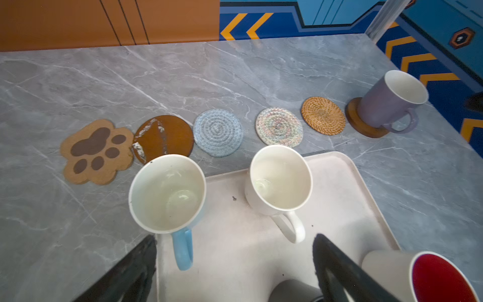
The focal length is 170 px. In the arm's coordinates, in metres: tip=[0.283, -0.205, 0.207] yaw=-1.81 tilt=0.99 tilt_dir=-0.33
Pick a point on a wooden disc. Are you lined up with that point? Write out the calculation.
Wooden disc: pixel (163, 136)
Going straight down, the gripper lands at: (216, 250)
Error right in the image ≈ -0.111 m
Error up in the image ≈ 0.179 m
Image right, in the arm's axes = (cos(yaw), sin(yaw)) = (cos(-1.81), sin(-1.81)) = (-0.237, -0.972)
Image up, in the arm's axes = (-sin(yaw), cos(yaw)) = (0.972, -0.237)
Move = error right × image right + error up × image up = -0.111 × (-0.237, -0.972) + 0.179 × (0.972, -0.237) = (0.200, 0.065) m
Target = tip + move = (0.283, -0.205) + (0.200, 0.065) = (0.483, -0.140) m
Length of the move = √(0.200² + 0.065²) = 0.210 m
Lined up (within 0.02 m)? 0.210 ≥ 0.02, so no
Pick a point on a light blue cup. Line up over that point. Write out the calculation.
Light blue cup: pixel (168, 186)
Going straight down, the gripper lands at: (216, 250)
Error right in the image ≈ -0.078 m
Error up in the image ≈ 0.081 m
Image right, in the arm's axes = (cos(yaw), sin(yaw)) = (cos(-1.81), sin(-1.81)) = (-0.237, -0.972)
Image up, in the arm's axes = (-sin(yaw), cos(yaw)) = (0.972, -0.237)
Move = error right × image right + error up × image up = -0.078 × (-0.237, -0.972) + 0.081 × (0.972, -0.237) = (0.097, 0.057) m
Target = tip + move = (0.283, -0.205) + (0.097, 0.057) = (0.380, -0.148) m
Length of the move = √(0.097² + 0.057²) = 0.113 m
Lined up already (within 0.02 m)? 0.113 ≥ 0.02, so no
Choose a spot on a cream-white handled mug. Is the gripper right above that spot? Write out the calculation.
Cream-white handled mug: pixel (279, 177)
Going straight down, the gripper lands at: (216, 250)
Error right in the image ≈ 0.097 m
Error up in the image ≈ 0.098 m
Image right, in the arm's axes = (cos(yaw), sin(yaw)) = (cos(-1.81), sin(-1.81)) = (-0.237, -0.972)
Image up, in the arm's axes = (-sin(yaw), cos(yaw)) = (0.972, -0.237)
Move = error right × image right + error up × image up = 0.097 × (-0.237, -0.972) + 0.098 × (0.972, -0.237) = (0.072, -0.118) m
Target = tip + move = (0.283, -0.205) + (0.072, -0.118) = (0.355, -0.323) m
Length of the move = √(0.072² + (-0.118)²) = 0.138 m
Lined up (within 0.02 m)? 0.138 ≥ 0.02, so no
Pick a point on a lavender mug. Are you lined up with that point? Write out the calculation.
Lavender mug: pixel (390, 104)
Going straight down, the gripper lands at: (216, 250)
Error right in the image ≈ 0.332 m
Error up in the image ≈ 0.235 m
Image right, in the arm's axes = (cos(yaw), sin(yaw)) = (cos(-1.81), sin(-1.81)) = (-0.237, -0.972)
Image up, in the arm's axes = (-sin(yaw), cos(yaw)) = (0.972, -0.237)
Move = error right × image right + error up × image up = 0.332 × (-0.237, -0.972) + 0.235 × (0.972, -0.237) = (0.150, -0.378) m
Target = tip + move = (0.283, -0.205) + (0.150, -0.378) = (0.433, -0.583) m
Length of the move = √(0.150² + (-0.378)²) = 0.407 m
Lined up (within 0.02 m)? 0.407 ≥ 0.02, so no
